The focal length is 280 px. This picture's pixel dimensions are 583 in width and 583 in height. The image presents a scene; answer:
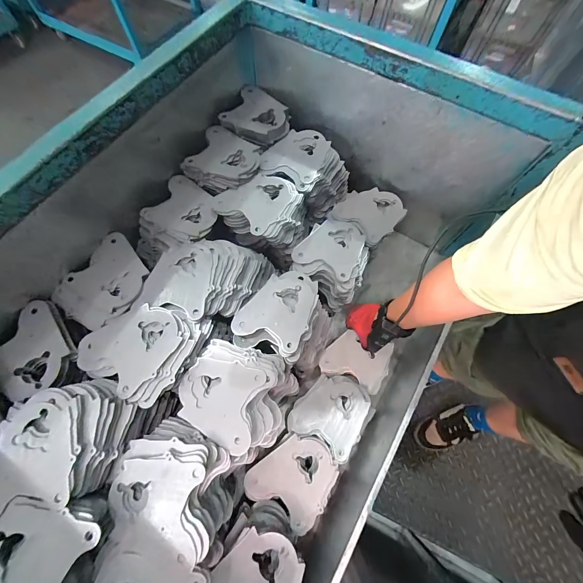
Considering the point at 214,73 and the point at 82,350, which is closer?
the point at 82,350

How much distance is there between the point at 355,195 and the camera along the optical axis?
0.726 meters

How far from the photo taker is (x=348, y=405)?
58.5cm

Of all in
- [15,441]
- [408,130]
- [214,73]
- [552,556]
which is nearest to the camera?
[15,441]

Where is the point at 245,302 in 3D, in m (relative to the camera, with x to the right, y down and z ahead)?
(-0.093, 0.022, 0.568)

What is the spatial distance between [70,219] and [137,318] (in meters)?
0.285

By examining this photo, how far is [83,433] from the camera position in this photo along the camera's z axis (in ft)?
1.366

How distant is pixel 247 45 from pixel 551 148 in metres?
0.699

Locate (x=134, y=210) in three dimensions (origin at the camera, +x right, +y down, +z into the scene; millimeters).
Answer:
(-378, -196, 675)

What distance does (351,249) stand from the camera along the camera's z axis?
616 mm

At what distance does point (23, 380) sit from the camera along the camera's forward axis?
1.560 ft

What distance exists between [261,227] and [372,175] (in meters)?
0.346

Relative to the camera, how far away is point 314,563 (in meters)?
0.505

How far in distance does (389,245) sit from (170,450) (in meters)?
0.666

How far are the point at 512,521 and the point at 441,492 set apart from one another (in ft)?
0.836

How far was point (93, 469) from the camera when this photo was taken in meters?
0.414

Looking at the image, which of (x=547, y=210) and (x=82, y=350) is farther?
(x=82, y=350)

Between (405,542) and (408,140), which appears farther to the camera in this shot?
(405,542)

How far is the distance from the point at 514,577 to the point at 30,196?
156.4 centimetres

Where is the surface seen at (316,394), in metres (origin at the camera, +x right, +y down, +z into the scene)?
(0.052, 0.217, 0.592)

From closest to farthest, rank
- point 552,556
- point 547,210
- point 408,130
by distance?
point 547,210 < point 408,130 < point 552,556

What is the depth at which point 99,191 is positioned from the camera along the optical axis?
617 millimetres

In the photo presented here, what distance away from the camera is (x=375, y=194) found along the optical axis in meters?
0.699
